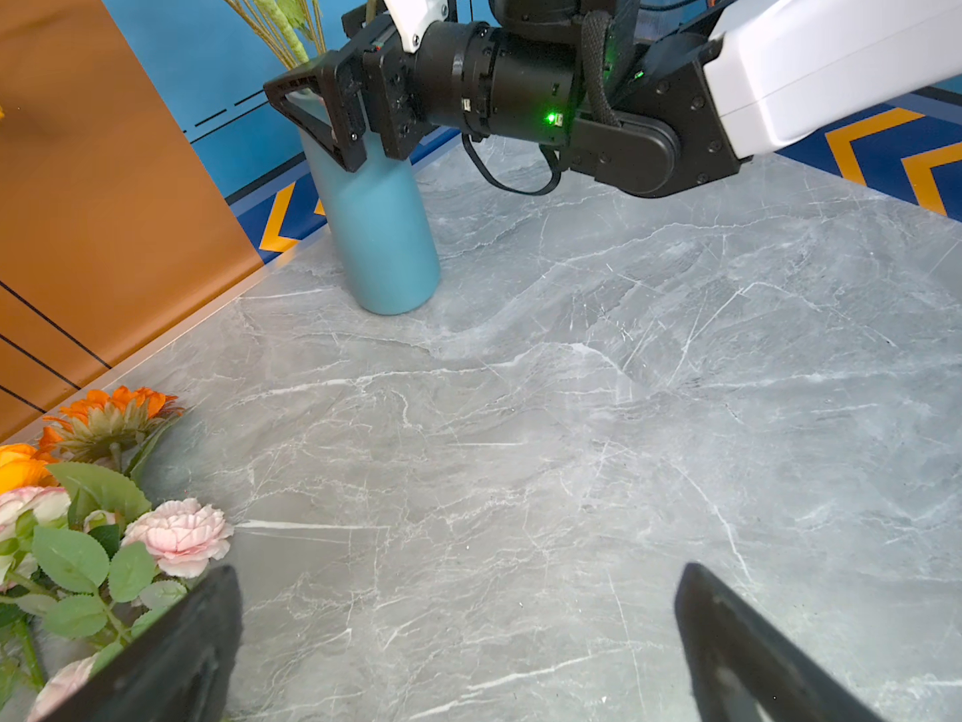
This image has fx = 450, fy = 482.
Give the two-axis move, ignoring depth, that centers the gripper on the vase. In m, please. -> 0.067 meters left and 0.002 meters up
does the green leaf at (70, 554) fall within 0.2 meters of gripper tips
Return a boolean. -> false
Estimate the distance from the camera to the vase. In m, please. -> around 0.386 meters
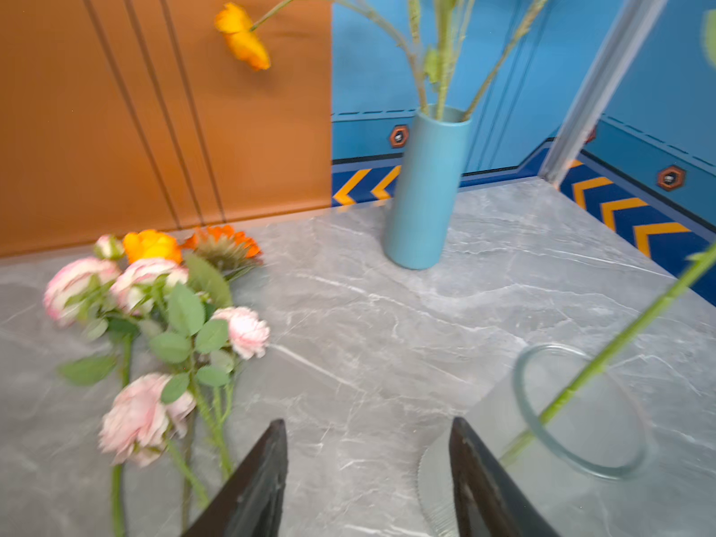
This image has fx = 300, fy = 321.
Give the two-axis move, ignoring depth, that centers the gripper on the drooping yellow poppy at (232, 19). In m, please. -> 0.142 meters left and 0.162 meters up
does the stem at (527, 23) fall within 0.26 meters of gripper tips
Return a boolean. -> false
Estimate the distance from the camera to the blue vase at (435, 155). In m, please. -> around 0.371 meters
